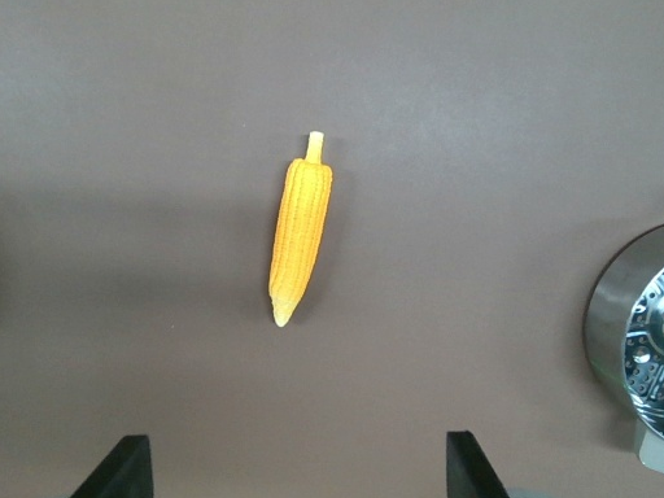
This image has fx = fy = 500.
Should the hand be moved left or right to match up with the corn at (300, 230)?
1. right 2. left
2
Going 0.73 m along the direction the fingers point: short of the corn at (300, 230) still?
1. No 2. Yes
1
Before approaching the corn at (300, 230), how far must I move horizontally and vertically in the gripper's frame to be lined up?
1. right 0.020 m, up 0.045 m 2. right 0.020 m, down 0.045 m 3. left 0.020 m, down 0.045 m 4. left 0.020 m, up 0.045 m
4
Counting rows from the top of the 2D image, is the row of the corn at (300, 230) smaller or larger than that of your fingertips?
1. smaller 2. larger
1
